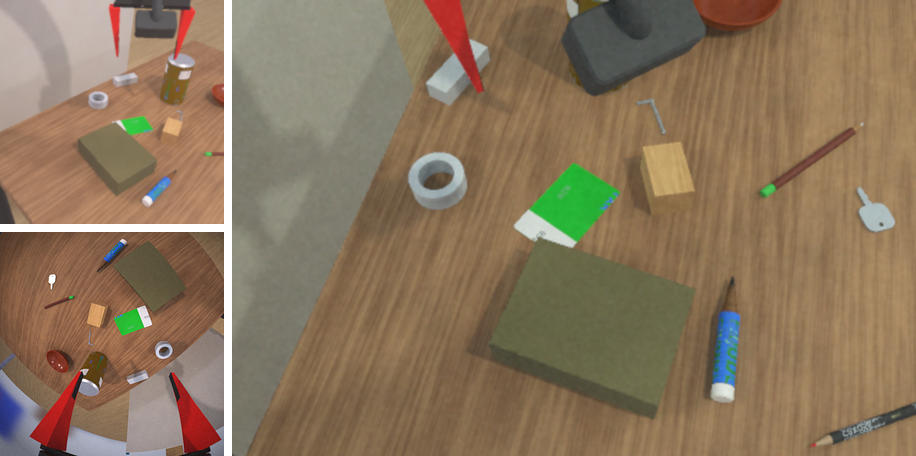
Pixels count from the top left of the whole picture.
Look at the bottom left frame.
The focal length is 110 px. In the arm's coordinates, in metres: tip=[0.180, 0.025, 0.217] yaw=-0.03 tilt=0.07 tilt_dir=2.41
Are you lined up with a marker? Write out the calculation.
Marker: at (113, 253)
Spot straight below the gripper: (130, 327)
Error right in the image ≈ -0.042 m
Error up in the image ≈ 0.185 m
Image right, in the arm's axes = (cos(yaw), sin(yaw)) = (cos(-0.03), sin(-0.03)) = (1.000, -0.030)
Image up, in the arm's axes = (-sin(yaw), cos(yaw)) = (0.030, 1.000)
Move = error right × image right + error up × image up = -0.042 × (1.000, -0.030) + 0.185 × (0.030, 1.000) = (-0.036, 0.186) m
Target = tip + move = (0.180, 0.025) + (-0.036, 0.186) = (0.144, 0.211) m
Distance to move = √((-0.036)² + 0.186²) = 0.189 m
Lined up (within 0.02 m)? 0.189 ≥ 0.02, so no
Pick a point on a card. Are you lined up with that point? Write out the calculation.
Card: at (133, 320)
Spot straight below the gripper: (130, 327)
Error right in the image ≈ 0.005 m
Error up in the image ≈ 0.017 m
Image right, in the arm's axes = (cos(yaw), sin(yaw)) = (cos(-0.03), sin(-0.03)) = (1.000, -0.030)
Image up, in the arm's axes = (-sin(yaw), cos(yaw)) = (0.030, 1.000)
Move = error right × image right + error up × image up = 0.005 × (1.000, -0.030) + 0.017 × (0.030, 1.000) = (0.006, 0.017) m
Target = tip + move = (0.180, 0.025) + (0.006, 0.017) = (0.186, 0.042) m
Distance to move = √(0.006² + 0.017²) = 0.018 m
Lined up (within 0.02 m)? 0.018 < 0.02, so yes
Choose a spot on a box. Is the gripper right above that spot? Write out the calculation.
Box: at (150, 275)
Spot straight below the gripper: (130, 327)
Error right in the image ≈ 0.038 m
Error up in the image ≈ 0.126 m
Image right, in the arm's axes = (cos(yaw), sin(yaw)) = (cos(-0.03), sin(-0.03)) = (1.000, -0.030)
Image up, in the arm's axes = (-sin(yaw), cos(yaw)) = (0.030, 1.000)
Move = error right × image right + error up × image up = 0.038 × (1.000, -0.030) + 0.126 × (0.030, 1.000) = (0.042, 0.125) m
Target = tip + move = (0.180, 0.025) + (0.042, 0.125) = (0.222, 0.150) m
Distance to move = √(0.042² + 0.125²) = 0.132 m
Lined up (within 0.02 m)? 0.132 ≥ 0.02, so no
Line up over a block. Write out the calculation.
Block: at (97, 313)
Spot straight below the gripper: (130, 327)
Error right in the image ≈ -0.076 m
Error up in the image ≈ 0.042 m
Image right, in the arm's axes = (cos(yaw), sin(yaw)) = (cos(-0.03), sin(-0.03)) = (1.000, -0.030)
Image up, in the arm's axes = (-sin(yaw), cos(yaw)) = (0.030, 1.000)
Move = error right × image right + error up × image up = -0.076 × (1.000, -0.030) + 0.042 × (0.030, 1.000) = (-0.075, 0.044) m
Target = tip + move = (0.180, 0.025) + (-0.075, 0.044) = (0.105, 0.069) m
Distance to move = √((-0.075)² + 0.044²) = 0.087 m
Lined up already (within 0.02 m)? 0.087 ≥ 0.02, so no
